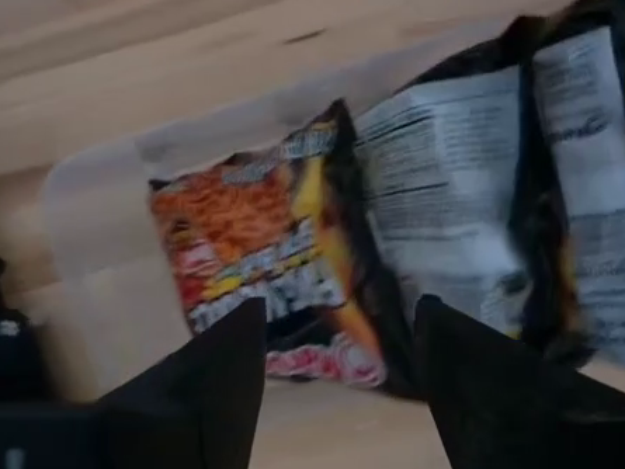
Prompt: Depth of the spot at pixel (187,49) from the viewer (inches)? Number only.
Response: 9.5

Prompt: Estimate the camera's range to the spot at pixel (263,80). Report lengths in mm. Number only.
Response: 244

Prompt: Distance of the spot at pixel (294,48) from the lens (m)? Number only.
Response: 0.242

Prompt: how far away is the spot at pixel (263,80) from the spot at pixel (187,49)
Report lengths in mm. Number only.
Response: 44

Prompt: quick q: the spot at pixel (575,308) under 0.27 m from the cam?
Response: yes

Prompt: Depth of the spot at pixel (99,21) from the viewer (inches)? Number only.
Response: 9.5

